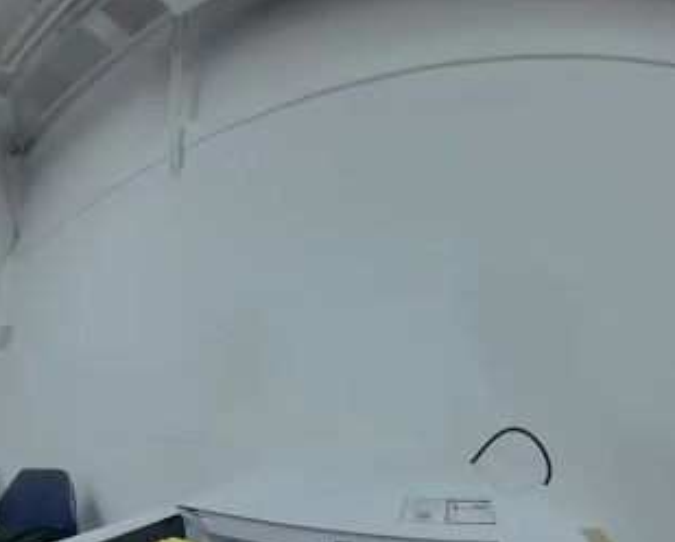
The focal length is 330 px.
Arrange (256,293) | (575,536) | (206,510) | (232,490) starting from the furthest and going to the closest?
(256,293) → (232,490) → (206,510) → (575,536)

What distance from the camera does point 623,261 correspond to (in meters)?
0.672

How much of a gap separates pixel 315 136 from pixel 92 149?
1.341 metres

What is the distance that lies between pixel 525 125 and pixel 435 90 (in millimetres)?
278

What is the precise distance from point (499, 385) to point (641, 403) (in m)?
0.352

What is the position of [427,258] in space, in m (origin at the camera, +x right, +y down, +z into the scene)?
(0.221, -0.035, 0.823)

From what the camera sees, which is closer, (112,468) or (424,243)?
(424,243)

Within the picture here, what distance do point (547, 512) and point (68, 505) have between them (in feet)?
4.931

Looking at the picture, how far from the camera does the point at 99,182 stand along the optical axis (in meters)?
1.453

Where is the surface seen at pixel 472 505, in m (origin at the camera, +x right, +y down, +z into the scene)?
(0.139, 0.224, 0.255)

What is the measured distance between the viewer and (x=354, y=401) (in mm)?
767

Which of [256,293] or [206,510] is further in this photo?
[256,293]

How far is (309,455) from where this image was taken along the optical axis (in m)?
0.758

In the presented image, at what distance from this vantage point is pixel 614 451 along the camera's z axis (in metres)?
0.539

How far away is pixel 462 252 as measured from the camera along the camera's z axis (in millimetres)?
801

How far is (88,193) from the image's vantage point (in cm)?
147.2

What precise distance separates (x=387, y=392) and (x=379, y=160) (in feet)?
2.081

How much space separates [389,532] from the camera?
0.701 feet

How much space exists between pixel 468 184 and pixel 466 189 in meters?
0.014

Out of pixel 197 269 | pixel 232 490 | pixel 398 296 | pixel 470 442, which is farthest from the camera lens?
pixel 197 269

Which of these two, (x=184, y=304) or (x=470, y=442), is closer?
(x=470, y=442)

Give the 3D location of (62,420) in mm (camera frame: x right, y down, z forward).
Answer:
(-1292, 595, 1150)

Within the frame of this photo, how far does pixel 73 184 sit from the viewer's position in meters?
1.567
